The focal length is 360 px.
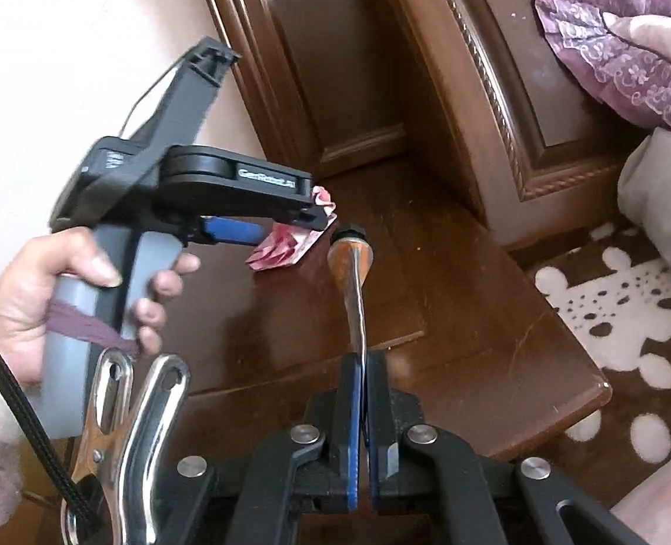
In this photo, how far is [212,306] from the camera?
0.890 ft

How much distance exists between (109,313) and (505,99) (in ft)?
0.992

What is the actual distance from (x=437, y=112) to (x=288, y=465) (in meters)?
0.281

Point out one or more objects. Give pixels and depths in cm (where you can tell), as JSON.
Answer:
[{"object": "thin metal handle", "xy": [355, 286]}, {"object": "carved wooden headboard", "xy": [514, 80], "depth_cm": 23.6}]

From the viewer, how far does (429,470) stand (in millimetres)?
69

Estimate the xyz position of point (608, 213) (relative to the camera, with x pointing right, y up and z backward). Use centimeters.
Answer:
(23.5, 5.1, -24.4)

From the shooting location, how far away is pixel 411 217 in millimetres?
279

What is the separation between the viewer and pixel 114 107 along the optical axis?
0.390 meters

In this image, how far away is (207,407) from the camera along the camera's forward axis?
182 millimetres

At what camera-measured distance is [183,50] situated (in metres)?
0.361

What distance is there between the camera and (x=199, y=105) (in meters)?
0.170

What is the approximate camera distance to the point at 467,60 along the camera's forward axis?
0.236 meters

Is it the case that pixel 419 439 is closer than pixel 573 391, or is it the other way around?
pixel 419 439

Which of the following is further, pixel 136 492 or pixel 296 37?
pixel 296 37

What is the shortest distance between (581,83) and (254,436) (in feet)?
1.143

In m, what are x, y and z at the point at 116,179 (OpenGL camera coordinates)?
(-0.091, 0.038, -0.126)

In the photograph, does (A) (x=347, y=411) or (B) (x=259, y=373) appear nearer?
(A) (x=347, y=411)

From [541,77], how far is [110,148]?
0.999 feet
